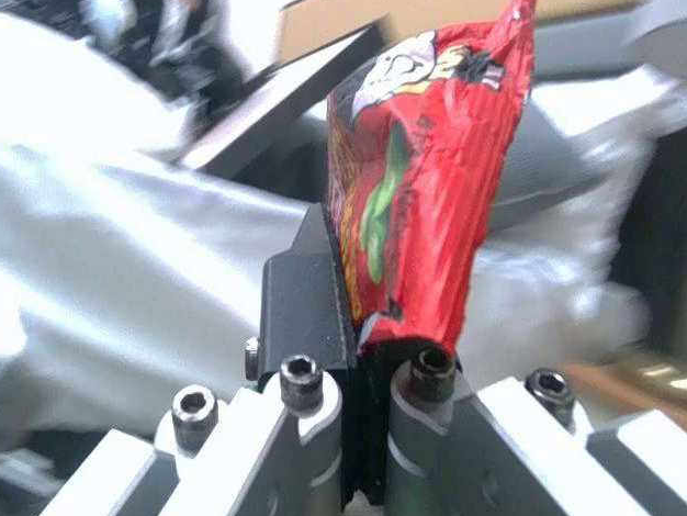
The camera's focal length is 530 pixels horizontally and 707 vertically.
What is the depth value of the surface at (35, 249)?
15.4 inches
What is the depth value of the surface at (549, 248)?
29.8 inches
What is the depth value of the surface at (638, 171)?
32.0 inches
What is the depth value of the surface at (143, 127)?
33.3 inches
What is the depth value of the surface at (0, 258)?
14.9 inches
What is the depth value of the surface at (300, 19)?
79.2 inches
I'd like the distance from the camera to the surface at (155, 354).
17.8 inches
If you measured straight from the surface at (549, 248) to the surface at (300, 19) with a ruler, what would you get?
58.8 inches
